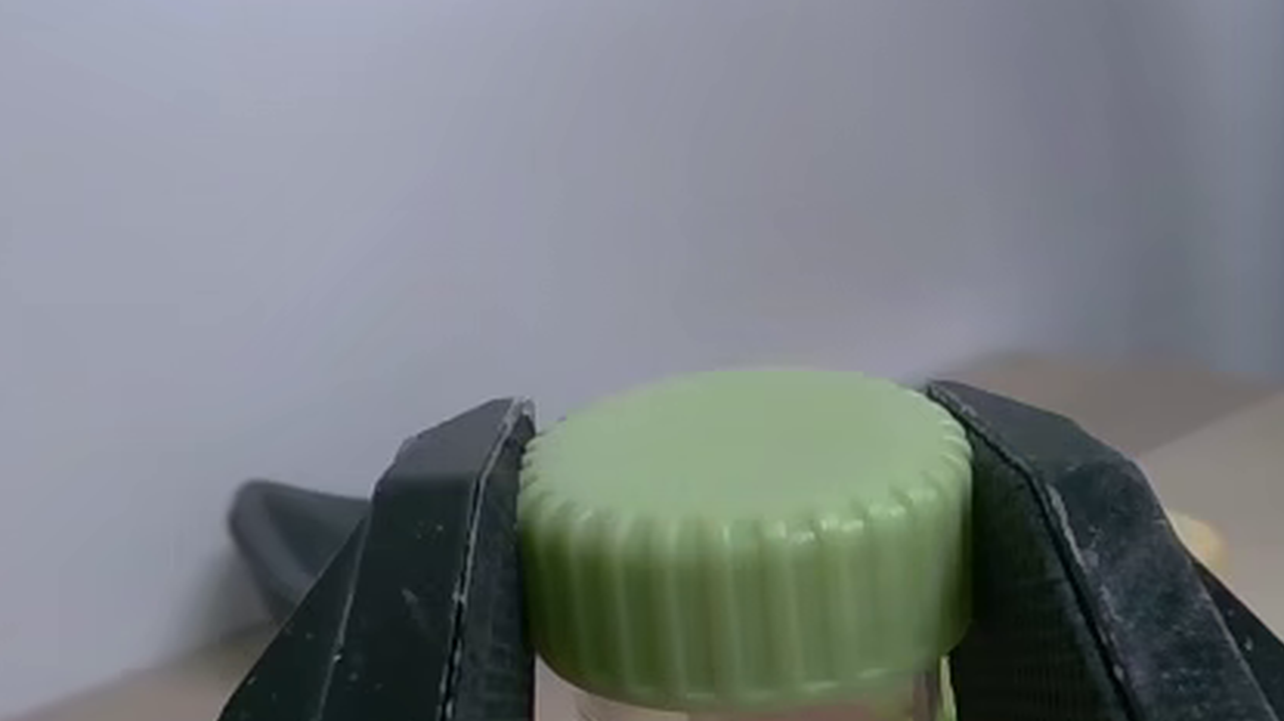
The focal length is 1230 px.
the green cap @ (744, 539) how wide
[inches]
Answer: About 1.1 inches
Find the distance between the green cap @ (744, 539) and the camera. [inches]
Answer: About 2.9 inches
